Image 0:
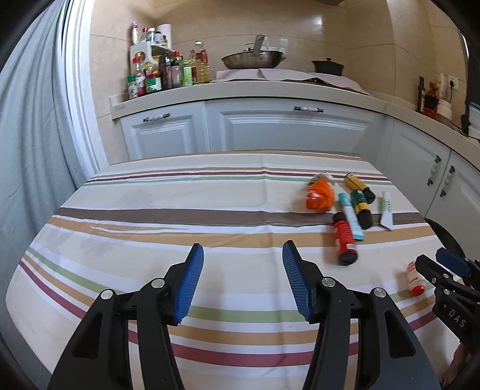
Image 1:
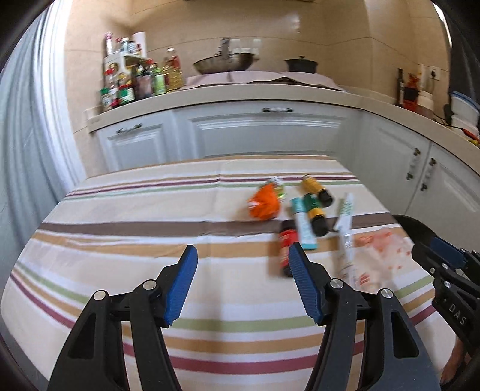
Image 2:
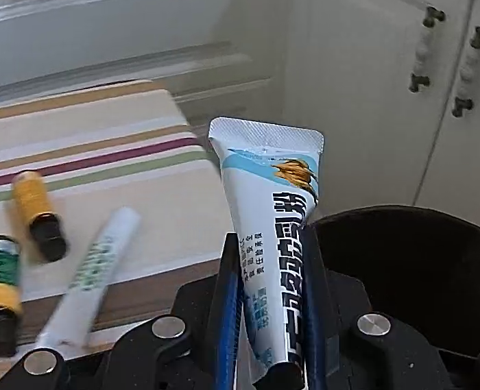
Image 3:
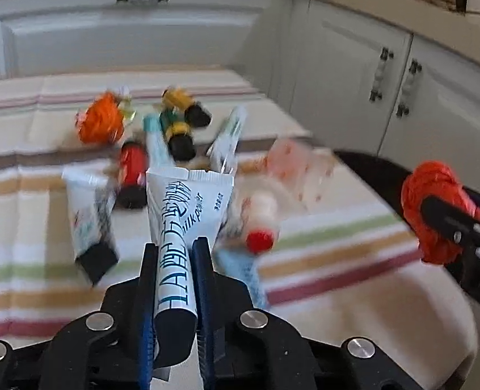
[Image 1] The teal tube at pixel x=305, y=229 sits 225 mm from the camera.
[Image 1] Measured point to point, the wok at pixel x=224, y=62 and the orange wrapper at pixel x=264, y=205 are 772 mm apart.
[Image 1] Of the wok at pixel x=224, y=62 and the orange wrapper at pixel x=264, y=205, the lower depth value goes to the orange wrapper.
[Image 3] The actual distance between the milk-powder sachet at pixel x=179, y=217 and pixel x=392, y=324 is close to 162 mm.
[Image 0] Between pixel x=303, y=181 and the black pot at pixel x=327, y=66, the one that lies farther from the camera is the black pot at pixel x=327, y=66.
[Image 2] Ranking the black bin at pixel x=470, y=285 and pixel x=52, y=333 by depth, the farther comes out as the black bin at pixel x=470, y=285.
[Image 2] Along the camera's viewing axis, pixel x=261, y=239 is 109 mm out.
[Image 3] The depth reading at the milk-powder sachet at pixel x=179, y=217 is 126 mm.
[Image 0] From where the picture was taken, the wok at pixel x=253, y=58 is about 649 mm away.
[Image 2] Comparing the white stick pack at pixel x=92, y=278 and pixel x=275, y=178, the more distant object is the white stick pack at pixel x=92, y=278.
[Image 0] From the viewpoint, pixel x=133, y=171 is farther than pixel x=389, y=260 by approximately 231 mm.
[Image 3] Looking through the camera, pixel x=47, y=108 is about 348 mm away.
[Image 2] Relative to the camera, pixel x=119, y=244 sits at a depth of 237 mm.
